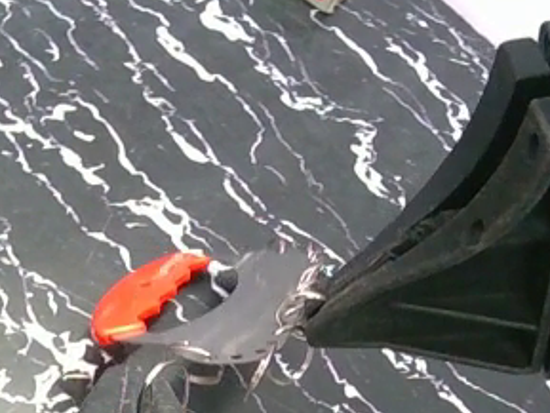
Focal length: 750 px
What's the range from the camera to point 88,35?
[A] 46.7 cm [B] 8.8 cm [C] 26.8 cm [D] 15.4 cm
A
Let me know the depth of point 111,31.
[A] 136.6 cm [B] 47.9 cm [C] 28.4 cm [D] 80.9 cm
B
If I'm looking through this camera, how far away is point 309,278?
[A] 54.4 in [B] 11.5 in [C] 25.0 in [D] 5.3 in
B
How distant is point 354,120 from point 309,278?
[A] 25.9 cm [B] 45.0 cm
A
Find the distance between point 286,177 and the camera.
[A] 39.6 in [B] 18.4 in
B
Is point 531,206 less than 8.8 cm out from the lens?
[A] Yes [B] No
B
